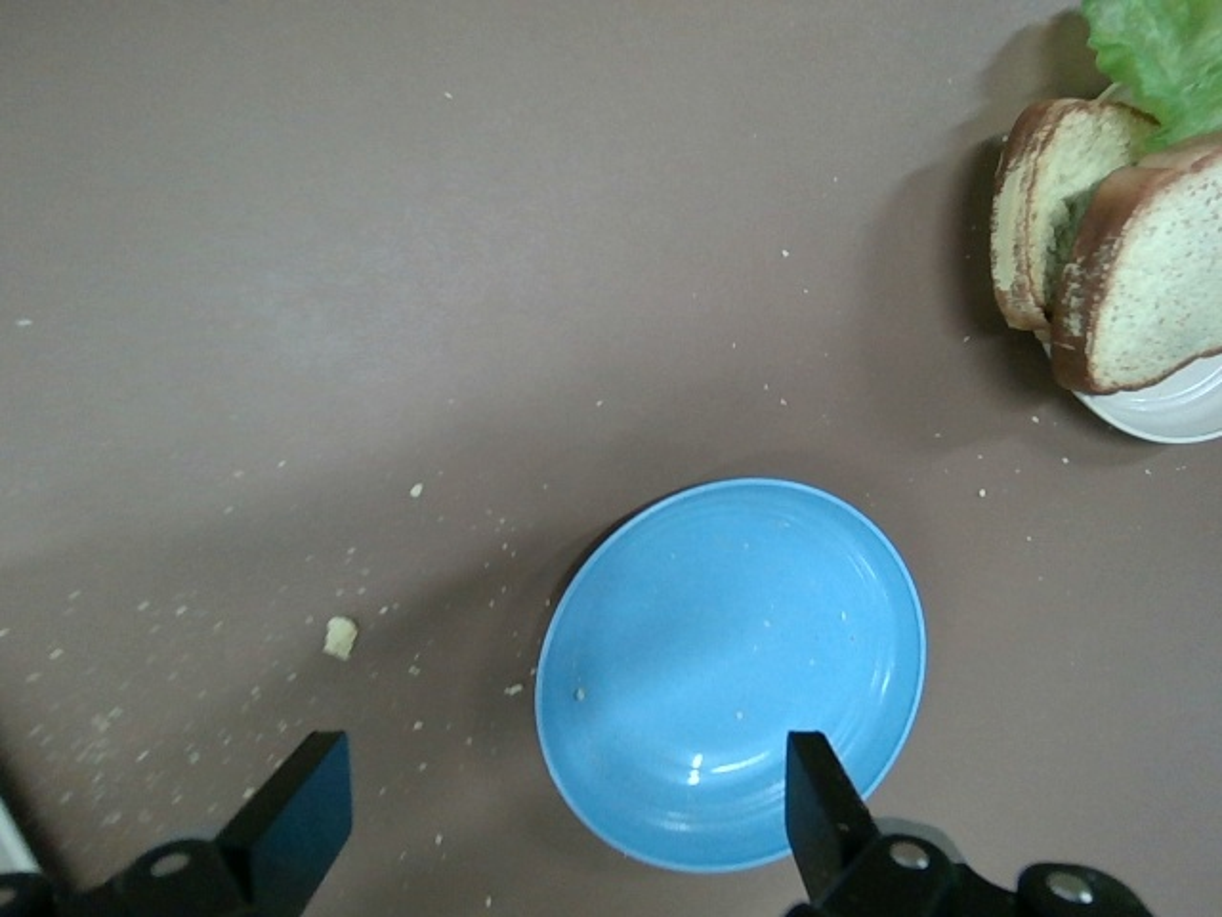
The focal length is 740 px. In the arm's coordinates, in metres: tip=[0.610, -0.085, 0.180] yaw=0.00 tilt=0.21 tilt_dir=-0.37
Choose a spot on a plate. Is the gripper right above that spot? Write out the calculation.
Plate: at (745, 612)
Where the gripper would land: (516, 537)
Gap right in the picture ≈ 0.111 m
Gap up in the picture ≈ -0.046 m
Picture right, in the arm's axes = (cos(yaw), sin(yaw)) = (cos(0.00), sin(0.00)) = (1.000, 0.000)
Picture up, in the arm's axes = (-sin(yaw), cos(yaw)) = (0.000, 1.000)
Move = gap right * picture right + gap up * picture up = 0.111 * (1.000, 0.000) + (-0.046) * (0.000, 1.000) = (0.111, -0.046) m
New position = tip + move = (0.610, -0.085) + (0.111, -0.046) = (0.721, -0.131) m
Distance to move = sqrt(0.111^2 + (-0.046)^2) = 0.120 m
Lined up (within 0.02 m)? 0.120 >= 0.02, so no
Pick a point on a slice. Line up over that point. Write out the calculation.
Slice: at (1066, 144)
Where the gripper would land: (516, 537)
Gap right in the picture ≈ 0.245 m
Gap up in the picture ≈ 0.170 m
Picture right, in the arm's axes = (cos(yaw), sin(yaw)) = (cos(0.00), sin(0.00)) = (1.000, 0.000)
Picture up, in the arm's axes = (-sin(yaw), cos(yaw)) = (0.000, 1.000)
Move = gap right * picture right + gap up * picture up = 0.245 * (1.000, 0.000) + 0.170 * (0.000, 1.000) = (0.245, 0.170) m
New position = tip + move = (0.610, -0.085) + (0.245, 0.170) = (0.855, 0.085) m
Distance to move = sqrt(0.245^2 + 0.170^2) = 0.298 m
Lined up already (within 0.02 m)? 0.298 >= 0.02, so no
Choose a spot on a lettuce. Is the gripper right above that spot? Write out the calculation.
Lettuce: at (1156, 46)
Where the gripper would land: (516, 537)
Gap right in the picture ≈ 0.301 m
Gap up in the picture ≈ 0.218 m
Picture right, in the arm's axes = (cos(yaw), sin(yaw)) = (cos(0.00), sin(0.00)) = (1.000, 0.000)
Picture up, in the arm's axes = (-sin(yaw), cos(yaw)) = (0.000, 1.000)
Move = gap right * picture right + gap up * picture up = 0.301 * (1.000, 0.000) + 0.218 * (0.000, 1.000) = (0.301, 0.218) m
New position = tip + move = (0.610, -0.085) + (0.301, 0.218) = (0.911, 0.133) m
Distance to move = sqrt(0.301^2 + 0.218^2) = 0.372 m
Lined up (within 0.02 m)? 0.372 >= 0.02, so no
